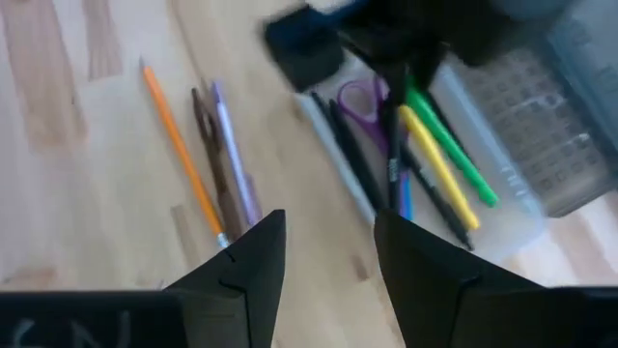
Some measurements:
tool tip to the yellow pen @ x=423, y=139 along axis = 172 millimeters
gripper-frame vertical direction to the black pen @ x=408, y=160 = Down
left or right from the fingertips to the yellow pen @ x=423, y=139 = Right
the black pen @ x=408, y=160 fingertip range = 183 millimeters
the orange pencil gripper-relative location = Left by 140 millimeters, up by 29 millimeters and forward by 177 millimeters
